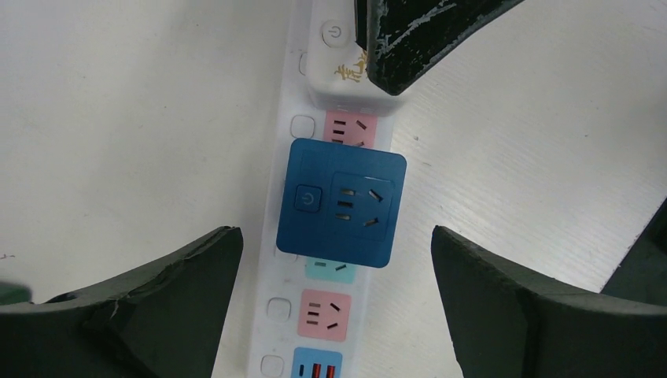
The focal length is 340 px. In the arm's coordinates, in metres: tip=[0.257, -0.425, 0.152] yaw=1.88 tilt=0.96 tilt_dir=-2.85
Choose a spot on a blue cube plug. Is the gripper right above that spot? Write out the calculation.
Blue cube plug: at (340, 201)
Spot straight below the gripper: (335, 232)
Offset right in the picture ≈ 0.003 m
Offset up in the picture ≈ 0.016 m
Picture right, in the arm's axes = (cos(yaw), sin(yaw)) = (cos(1.88), sin(1.88)) = (-0.304, 0.953)
Picture up, in the arm's axes = (-sin(yaw), cos(yaw)) = (-0.953, -0.304)
Move = offset right × picture right + offset up × picture up = 0.003 × (-0.304, 0.953) + 0.016 × (-0.953, -0.304) = (-0.016, -0.002) m
Target = tip + move = (0.257, -0.425) + (-0.016, -0.002) = (0.241, -0.427) m
Length of the move = √((-0.016)² + (-0.002)²) = 0.016 m
Lined up (within 0.02 m)? 0.016 < 0.02, so yes
